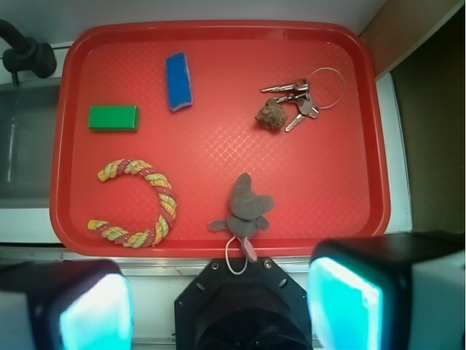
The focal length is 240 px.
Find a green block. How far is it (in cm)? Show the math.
Pixel: (113, 118)
Edges: (89, 118), (139, 118)
Size in pixels = 139 − 89 = 50 px
Physical size ≈ 6.3 cm
Depth = focal length × physical size / size in pixels = 240 × 6.3 / 50 = 30.2 cm
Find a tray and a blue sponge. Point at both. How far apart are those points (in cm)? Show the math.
Tray: at (218, 41), depth ≈ 31.2 cm
Blue sponge: at (178, 81), depth ≈ 29.4 cm
Offset in the image plane ≈ 7.9 cm
Depth offset = 31.2 − 29.4 = 1.8 cm
Straight-line distance = √(offset in the image plane² + depth offset²) = √(7.9² + 1.8²) = 8.1 cm
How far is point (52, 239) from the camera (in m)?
0.29
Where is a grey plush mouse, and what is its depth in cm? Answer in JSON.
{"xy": [247, 206], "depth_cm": 24.7}
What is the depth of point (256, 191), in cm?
29.0
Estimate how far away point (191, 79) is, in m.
0.31
